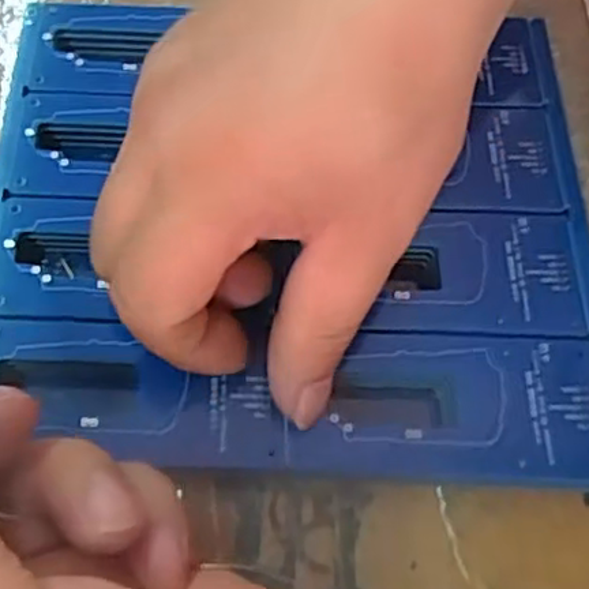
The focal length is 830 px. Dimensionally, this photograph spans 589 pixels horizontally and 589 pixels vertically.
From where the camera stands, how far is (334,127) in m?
0.188

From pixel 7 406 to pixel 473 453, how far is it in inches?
5.07

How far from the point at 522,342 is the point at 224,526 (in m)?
0.102

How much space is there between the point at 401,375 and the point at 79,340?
95mm

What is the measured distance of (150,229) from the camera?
19.5 centimetres

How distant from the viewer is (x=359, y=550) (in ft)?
0.830

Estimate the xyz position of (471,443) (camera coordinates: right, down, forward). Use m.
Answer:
(0.048, 0.040, 0.248)

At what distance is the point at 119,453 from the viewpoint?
23.6 centimetres

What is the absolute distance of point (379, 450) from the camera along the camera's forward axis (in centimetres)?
24.5

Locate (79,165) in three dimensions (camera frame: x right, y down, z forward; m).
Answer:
(-0.071, -0.043, 0.267)

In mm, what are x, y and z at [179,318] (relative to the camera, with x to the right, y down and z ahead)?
(-29, 5, 205)

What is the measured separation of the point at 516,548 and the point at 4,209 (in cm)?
18.1

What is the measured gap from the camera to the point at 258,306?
0.244 meters

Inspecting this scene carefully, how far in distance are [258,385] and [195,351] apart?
32 millimetres

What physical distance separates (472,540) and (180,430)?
0.290 feet

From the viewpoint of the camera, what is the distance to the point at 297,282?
220 mm

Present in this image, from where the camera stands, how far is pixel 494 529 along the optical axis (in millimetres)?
257

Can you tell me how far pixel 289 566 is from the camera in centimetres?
24.9
